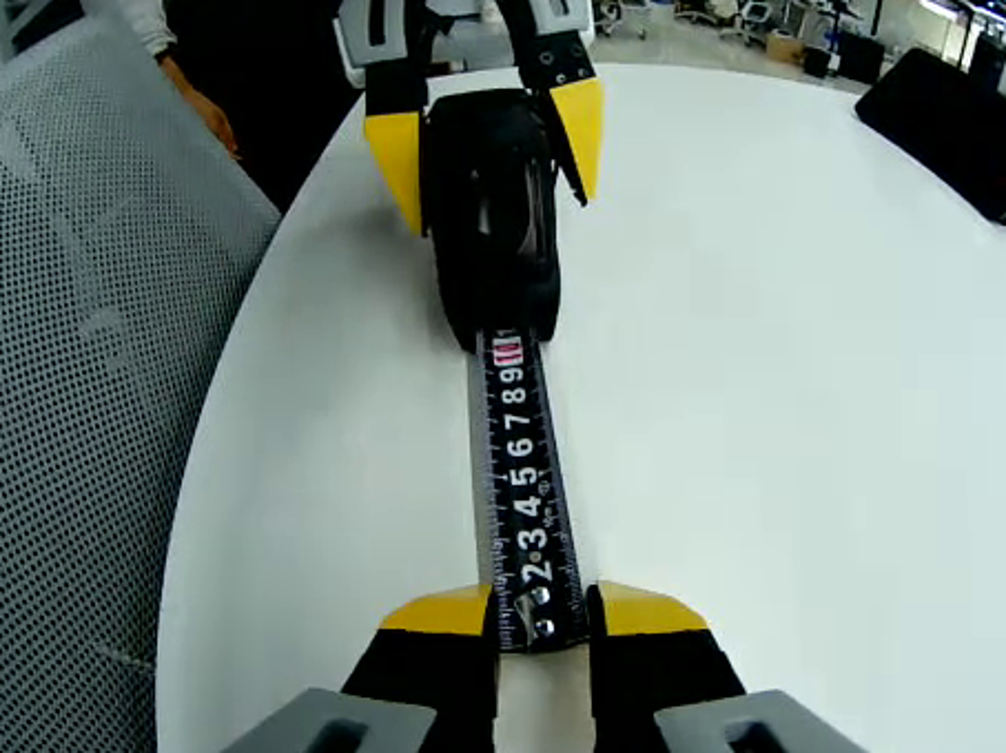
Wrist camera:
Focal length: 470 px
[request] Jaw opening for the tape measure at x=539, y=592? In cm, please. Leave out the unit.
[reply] 2.2
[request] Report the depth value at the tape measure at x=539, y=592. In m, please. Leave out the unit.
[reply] 0.116
